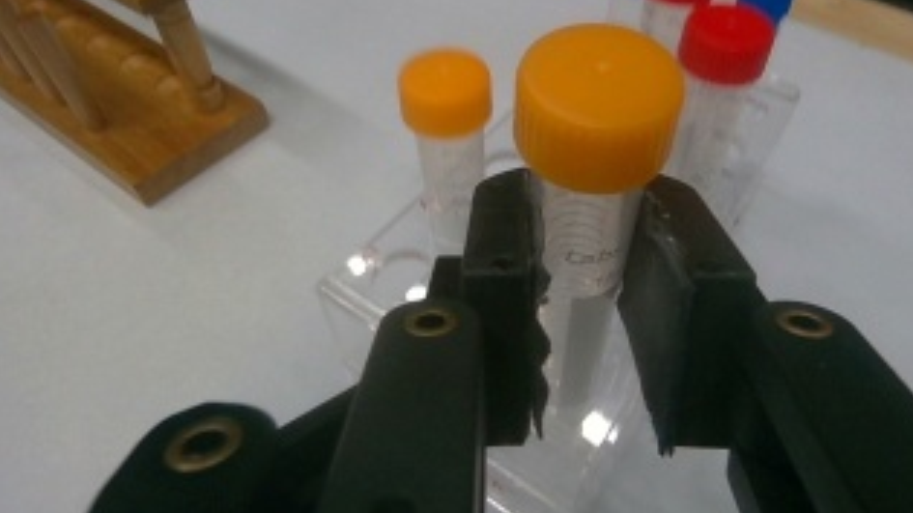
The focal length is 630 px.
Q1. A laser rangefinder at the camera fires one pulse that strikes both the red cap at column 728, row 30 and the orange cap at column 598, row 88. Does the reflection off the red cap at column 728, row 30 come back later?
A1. Yes

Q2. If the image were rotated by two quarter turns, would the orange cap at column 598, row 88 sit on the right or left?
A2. Left

